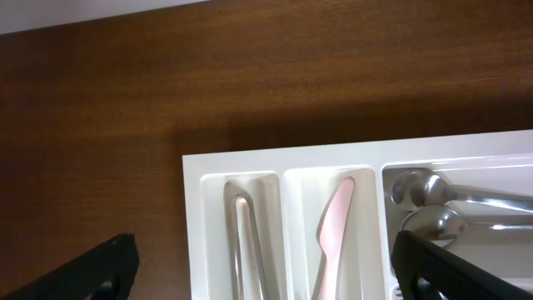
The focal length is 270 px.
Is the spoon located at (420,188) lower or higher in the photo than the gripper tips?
higher
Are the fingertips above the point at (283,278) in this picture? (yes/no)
yes
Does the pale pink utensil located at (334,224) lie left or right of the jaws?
right
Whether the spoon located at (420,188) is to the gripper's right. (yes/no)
yes
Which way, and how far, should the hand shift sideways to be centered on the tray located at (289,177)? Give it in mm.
21 mm right
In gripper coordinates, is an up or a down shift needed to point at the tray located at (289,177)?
down
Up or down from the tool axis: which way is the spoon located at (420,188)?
down
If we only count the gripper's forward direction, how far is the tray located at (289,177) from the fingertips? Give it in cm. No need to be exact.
around 15 cm
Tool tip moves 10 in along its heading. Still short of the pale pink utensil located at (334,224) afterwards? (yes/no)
no
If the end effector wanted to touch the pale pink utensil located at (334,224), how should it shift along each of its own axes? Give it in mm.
69 mm right; 118 mm down; 144 mm forward
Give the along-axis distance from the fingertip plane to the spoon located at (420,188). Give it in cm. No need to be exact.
around 14 cm
